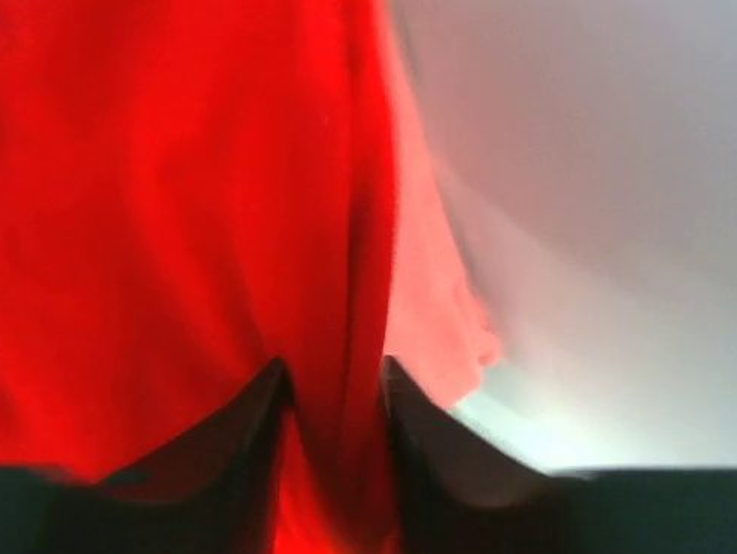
Q: The salmon-pink t-shirt at (x=439, y=309) or pixel (x=360, y=421): which one is farther away from the camera?
A: the salmon-pink t-shirt at (x=439, y=309)
Q: How distant is the salmon-pink t-shirt at (x=439, y=309) from pixel (x=360, y=421) in inches?
A: ~4.1 inches
Q: Which has the lower depth value, pixel (x=500, y=64) or pixel (x=613, y=514)?
A: pixel (x=613, y=514)
Q: Which object lies further away from the lens, pixel (x=69, y=402) or pixel (x=351, y=521)?
A: pixel (x=69, y=402)
Q: Quick one: depth of pixel (x=196, y=403) in inches?
A: ~6.3 inches
Q: Could you work out the distance between pixel (x=351, y=521) and pixel (x=613, y=514) in inches?
A: ~3.8 inches
